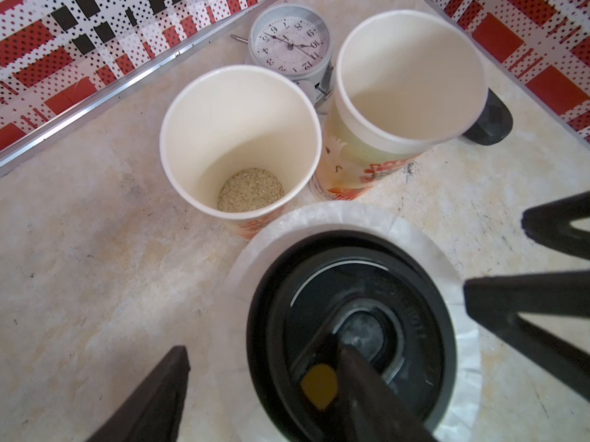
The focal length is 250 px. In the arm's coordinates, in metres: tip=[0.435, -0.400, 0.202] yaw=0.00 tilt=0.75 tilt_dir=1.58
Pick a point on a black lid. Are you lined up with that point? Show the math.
Black lid: pixel (350, 325)
Spot straight below the gripper: (260, 357)
Offset right in the picture ≈ 0.036 m
Offset up in the picture ≈ 0.011 m
Picture right, in the arm's axes = (cos(yaw), sin(yaw)) = (cos(0.00), sin(0.00)) = (1.000, 0.000)
Picture up, in the arm's axes = (-sin(yaw), cos(yaw)) = (0.000, 1.000)
Move = offset right × picture right + offset up × picture up = 0.036 × (1.000, 0.000) + 0.011 × (0.000, 1.000) = (0.036, 0.011) m
New position = tip + move = (0.435, -0.400) + (0.036, 0.011) = (0.471, -0.389) m
Length of the move = √(0.036² + 0.011²) = 0.038 m
Lined up (within 0.02 m)? 0.038 ≥ 0.02, so no
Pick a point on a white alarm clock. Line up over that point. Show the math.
White alarm clock: pixel (288, 41)
Spot straight below the gripper: (260, 357)
Offset right in the picture ≈ 0.036 m
Offset up in the picture ≈ 0.300 m
Picture right, in the arm's axes = (cos(yaw), sin(yaw)) = (cos(0.00), sin(0.00)) = (1.000, 0.000)
Picture up, in the arm's axes = (-sin(yaw), cos(yaw)) = (0.000, 1.000)
Move = offset right × picture right + offset up × picture up = 0.036 × (1.000, 0.000) + 0.300 × (0.000, 1.000) = (0.036, 0.300) m
New position = tip + move = (0.435, -0.400) + (0.036, 0.300) = (0.471, -0.100) m
Length of the move = √(0.036² + 0.300²) = 0.302 m
Lined up before the move (within 0.02 m)? 0.302 ≥ 0.02, so no
